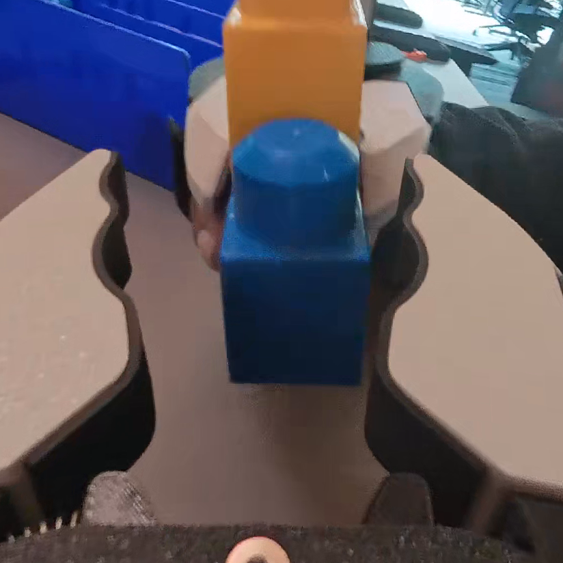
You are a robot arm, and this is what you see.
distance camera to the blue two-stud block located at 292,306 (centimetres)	12.3
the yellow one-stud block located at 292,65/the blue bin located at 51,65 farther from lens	blue bin
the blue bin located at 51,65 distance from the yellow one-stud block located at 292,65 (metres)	0.305
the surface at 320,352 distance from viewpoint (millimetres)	131
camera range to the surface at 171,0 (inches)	19.9
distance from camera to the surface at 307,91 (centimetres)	12.3
